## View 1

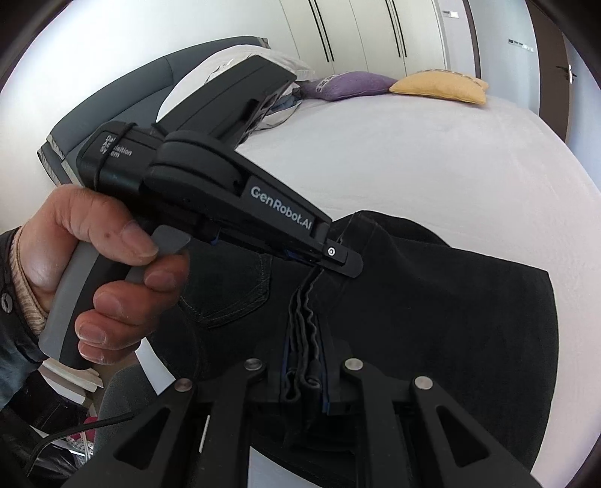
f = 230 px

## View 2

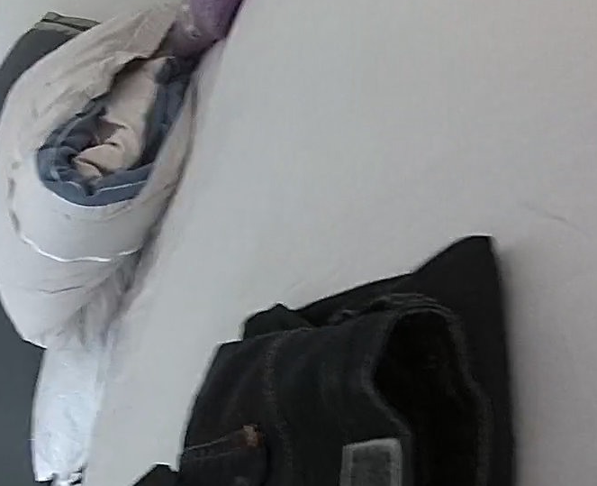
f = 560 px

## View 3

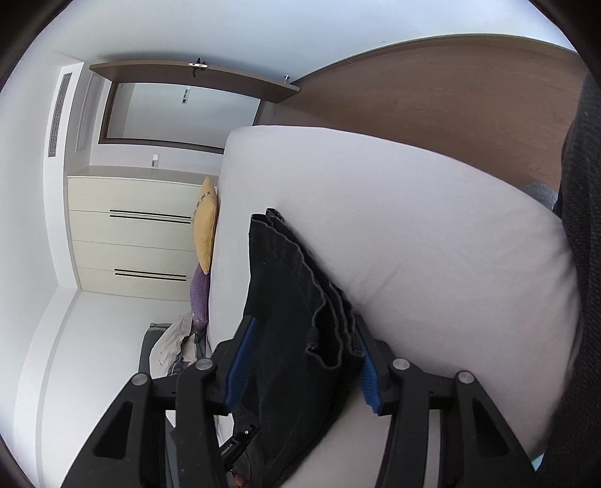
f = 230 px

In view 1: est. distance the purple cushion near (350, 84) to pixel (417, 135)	55.9 centimetres.
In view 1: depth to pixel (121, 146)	6.2 centimetres.
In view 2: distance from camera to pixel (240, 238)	50.0 centimetres.
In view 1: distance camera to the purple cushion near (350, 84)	73.4 centimetres.
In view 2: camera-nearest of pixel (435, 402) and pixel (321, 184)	Pixel (435, 402).
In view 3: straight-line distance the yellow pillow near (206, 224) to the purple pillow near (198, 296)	41.4 centimetres.
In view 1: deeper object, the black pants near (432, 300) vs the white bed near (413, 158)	The white bed.
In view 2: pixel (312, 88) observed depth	46.2 centimetres.
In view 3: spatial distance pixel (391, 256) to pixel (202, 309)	127.5 centimetres.
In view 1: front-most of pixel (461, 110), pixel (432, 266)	Pixel (432, 266).
